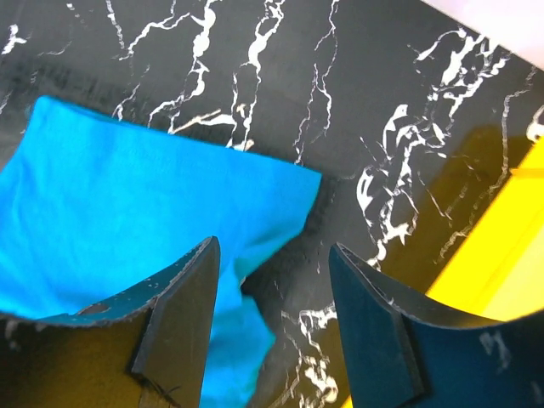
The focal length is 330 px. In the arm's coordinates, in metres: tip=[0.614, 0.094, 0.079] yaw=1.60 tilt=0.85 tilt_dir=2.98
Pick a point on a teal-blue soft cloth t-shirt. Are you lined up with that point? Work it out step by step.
Teal-blue soft cloth t-shirt: at (108, 199)
Spot straight below the gripper: (251, 233)
Gap right in the image ≈ -0.084 m
Gap up in the image ≈ 0.023 m
Image right, in the arm's axes = (cos(yaw), sin(yaw)) = (cos(1.60), sin(1.60)) = (-0.029, 1.000)
Image up, in the arm's axes = (-sin(yaw), cos(yaw)) = (-1.000, -0.029)
Move = gap right · image right + gap up · image up = -0.084 · (-0.029, 1.000) + 0.023 · (-1.000, -0.029) = (-0.021, -0.085) m
New position = tip + move = (0.614, 0.094) + (-0.021, -0.085) = (0.593, 0.009) m
Distance to move = √((-0.021)² + (-0.085)²) = 0.088 m
Lined up (within 0.02 m)? 0.088 ≥ 0.02, so no
